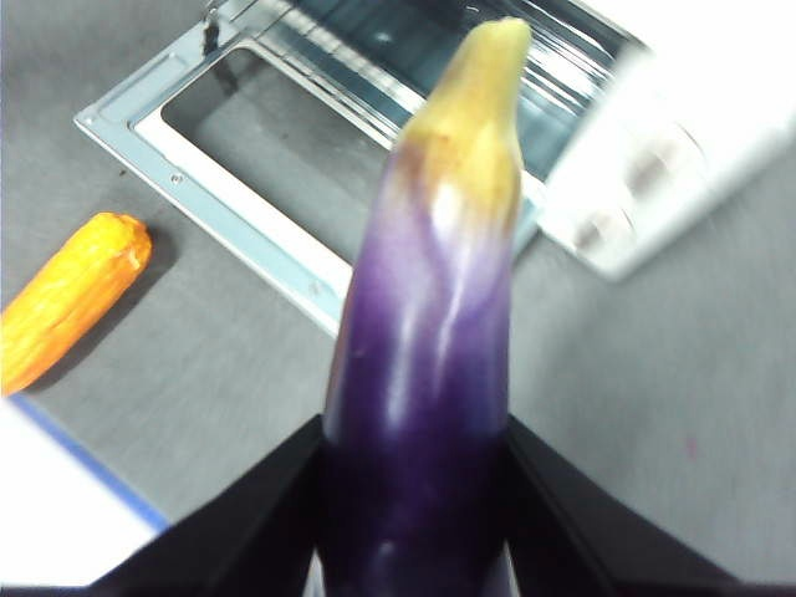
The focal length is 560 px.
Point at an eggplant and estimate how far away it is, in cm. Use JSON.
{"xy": [416, 413], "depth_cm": 8.8}
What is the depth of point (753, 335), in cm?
43.1
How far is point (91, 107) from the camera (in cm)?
43.1
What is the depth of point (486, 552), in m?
0.095
